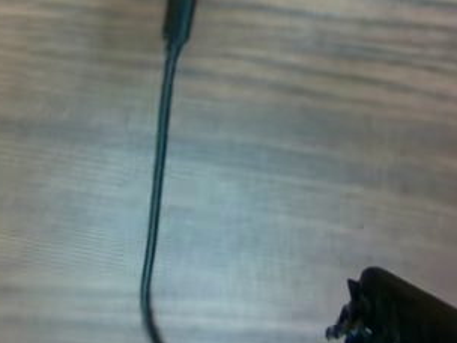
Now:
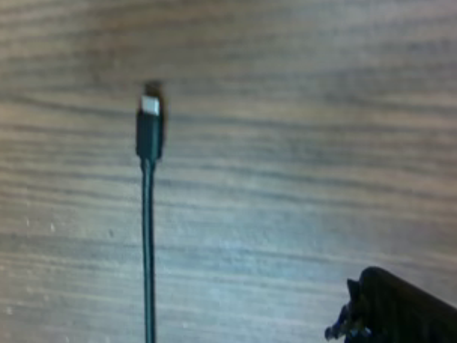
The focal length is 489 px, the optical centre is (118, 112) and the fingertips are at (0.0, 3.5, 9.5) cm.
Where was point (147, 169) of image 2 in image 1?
[172, 55]
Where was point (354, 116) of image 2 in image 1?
[385, 11]
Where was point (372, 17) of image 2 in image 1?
out of view
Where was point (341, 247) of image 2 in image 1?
[354, 146]
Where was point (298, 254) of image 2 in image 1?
[310, 153]
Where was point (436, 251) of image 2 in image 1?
[444, 155]
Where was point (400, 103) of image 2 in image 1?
out of view
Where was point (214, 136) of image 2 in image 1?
[242, 23]
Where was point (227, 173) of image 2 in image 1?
[249, 64]
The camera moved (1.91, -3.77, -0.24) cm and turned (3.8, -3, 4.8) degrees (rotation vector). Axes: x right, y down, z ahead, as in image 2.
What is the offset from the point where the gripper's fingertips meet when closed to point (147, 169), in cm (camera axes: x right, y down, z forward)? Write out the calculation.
Match in image 1: (172, 55)
Lens distortion: small
With the camera's turn undone = (172, 55) rotated by (-3.8, 3, -4.8) degrees = (194, 82)
Disparity in y = 82 − 169 = -87 px
Pixels from centre = 82 − 112 = -30 px
Depth = (focal length × move down − pixels from centre × move ahead) / disparity = (489 × (-3.77) − (-30) × (-0.24)) / (-87) = (-1843.53 − 7.2) / (-87) = -1850.73 / (-87) = 21.3 cm
Right of the camera = (x − centre x) × depth / focal length = (147 − 118) × 21.3 / 489 = 1.3 cm
Down from the camera = (y − centre y) × depth / focal length = (169 − 112) × 21.3 / 489 = 2.5 cm
From the fingertips = (right, down, depth) − fingertips = (1.3, 2.5, 21.3) − (0.0, 3.5, 9.5) = (1.3, -1.0, 11.8) cm
Between the fingers? no
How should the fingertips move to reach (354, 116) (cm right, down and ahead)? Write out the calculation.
Match in image 1: (385, 11)
Lens distortion: small
With the camera's turn undone = (385, 11) rotated by (-3.8, 3, -4.8) degrees = (407, 19)
Disparity in y = 19 − 116 = -97 px
Pixels from centre = 19 − 112 = -93 px
Depth = (focal length × move down − pixels from centre × move ahead) / disparity = (489 × (-3.77) − (-93) × (-0.24)) / (-97) = (-1843.53 − 22.32) / (-97) = -1865.85 / (-97) = 19.2 cm
Right of the camera = (x − centre x) × depth / focal length = (354 − 118) × 19.2 / 489 = 9.3 cm
Down from the camera = (y − centre y) × depth / focal length = (116 − 112) × 19.2 / 489 = 0.2 cm
From the fingertips = (right, down, depth) − fingertips = (9.3, 0.2, 19.2) − (0.0, 3.5, 9.5) = (9.3, -3.3, 9.7) cm
Between the fingers? no
